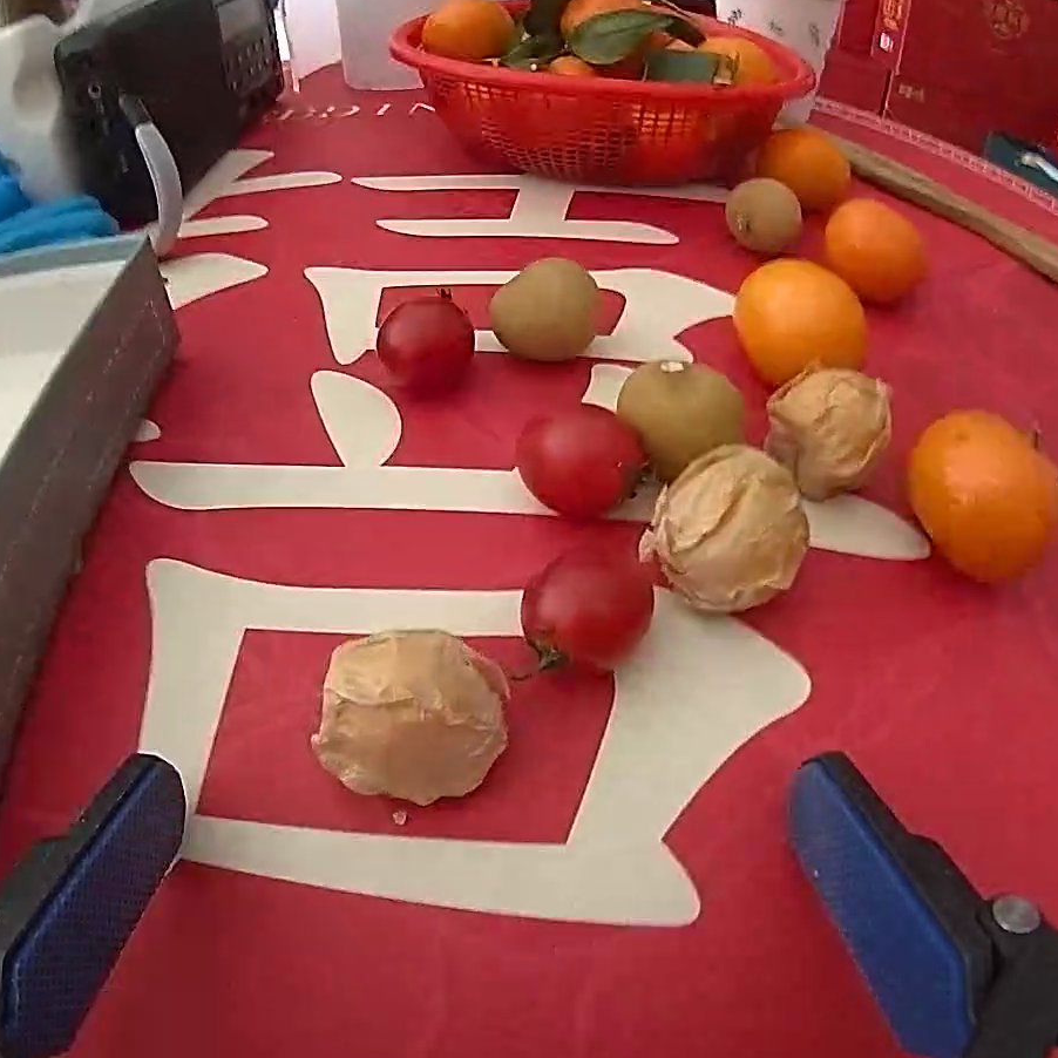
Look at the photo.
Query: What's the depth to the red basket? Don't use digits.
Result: Nineteen centimetres.
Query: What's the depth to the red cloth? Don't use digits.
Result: Twelve centimetres.
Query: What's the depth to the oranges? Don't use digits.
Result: Twelve centimetres.
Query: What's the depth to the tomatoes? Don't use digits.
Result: Twelve centimetres.
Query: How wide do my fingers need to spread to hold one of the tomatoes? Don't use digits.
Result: Two centimetres.
